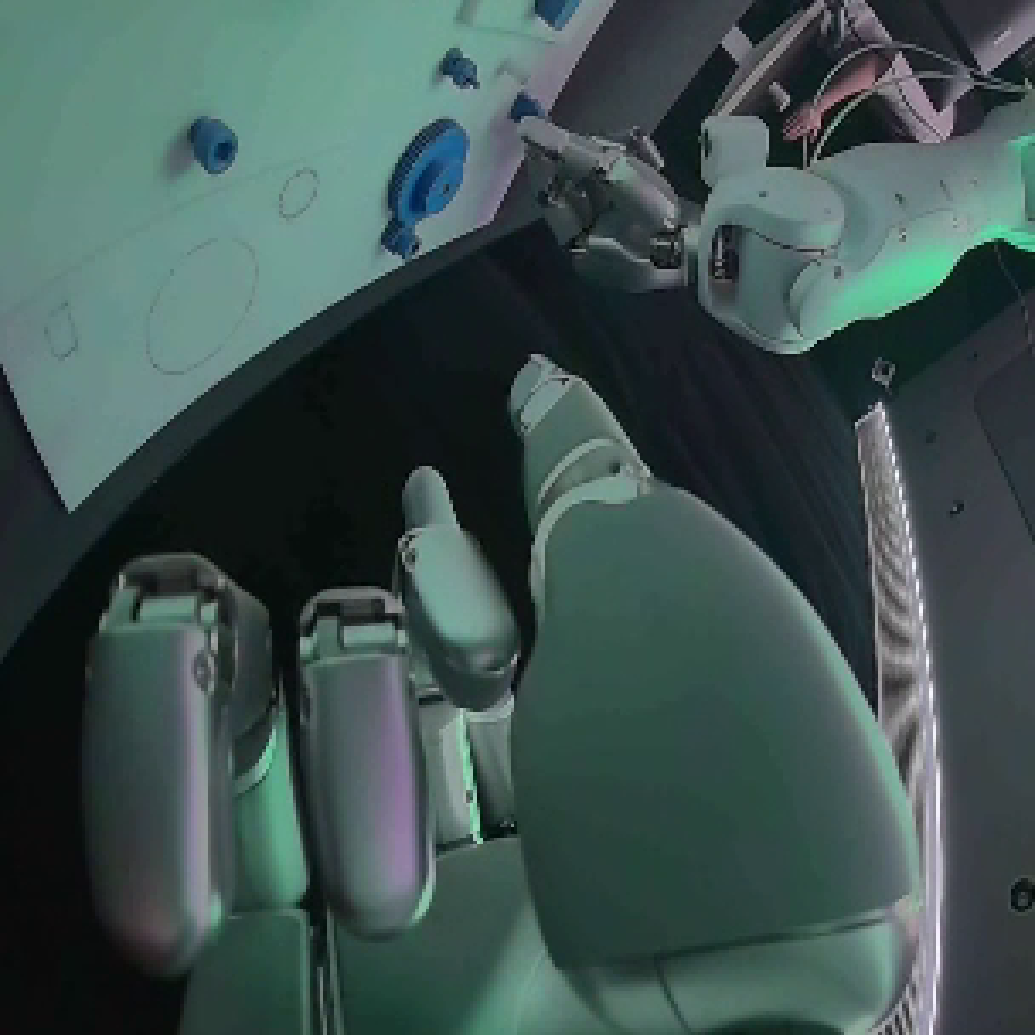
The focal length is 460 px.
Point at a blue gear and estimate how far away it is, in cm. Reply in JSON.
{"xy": [427, 175], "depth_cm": 23.2}
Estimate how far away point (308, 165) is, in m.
0.164
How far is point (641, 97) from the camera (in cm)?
44.5
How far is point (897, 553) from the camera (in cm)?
163.3
